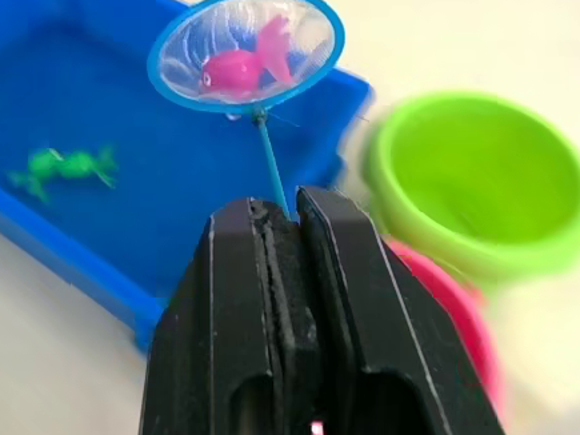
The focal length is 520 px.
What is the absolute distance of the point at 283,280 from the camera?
6.9 cm

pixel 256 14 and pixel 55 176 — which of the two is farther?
pixel 55 176

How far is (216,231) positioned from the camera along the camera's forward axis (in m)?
0.072

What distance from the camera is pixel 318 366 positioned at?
2.45 inches

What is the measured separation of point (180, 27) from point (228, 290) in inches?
6.86

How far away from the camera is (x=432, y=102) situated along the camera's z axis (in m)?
0.292

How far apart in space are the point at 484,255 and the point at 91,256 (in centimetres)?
18.8

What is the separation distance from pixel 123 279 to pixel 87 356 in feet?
0.214

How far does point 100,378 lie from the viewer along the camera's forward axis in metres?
0.271

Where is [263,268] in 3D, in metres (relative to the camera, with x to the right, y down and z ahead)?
(-0.004, 0.007, 0.068)

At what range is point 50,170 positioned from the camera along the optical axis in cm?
31.3

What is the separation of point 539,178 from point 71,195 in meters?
0.276

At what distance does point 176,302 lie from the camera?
0.065 meters

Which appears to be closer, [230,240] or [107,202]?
[230,240]

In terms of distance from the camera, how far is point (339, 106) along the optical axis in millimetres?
329

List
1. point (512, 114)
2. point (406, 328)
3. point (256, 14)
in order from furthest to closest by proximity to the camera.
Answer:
point (512, 114), point (256, 14), point (406, 328)

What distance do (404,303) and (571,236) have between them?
0.238 metres

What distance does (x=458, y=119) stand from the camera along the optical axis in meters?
0.308

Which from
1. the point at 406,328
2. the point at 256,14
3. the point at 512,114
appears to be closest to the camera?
the point at 406,328

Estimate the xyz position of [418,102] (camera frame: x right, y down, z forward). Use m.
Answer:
(0.069, -0.063, 0.288)

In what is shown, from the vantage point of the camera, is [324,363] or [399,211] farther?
[399,211]

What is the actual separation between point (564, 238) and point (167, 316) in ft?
0.830

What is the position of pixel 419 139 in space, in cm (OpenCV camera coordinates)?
(7.4, -4.6, 30.8)
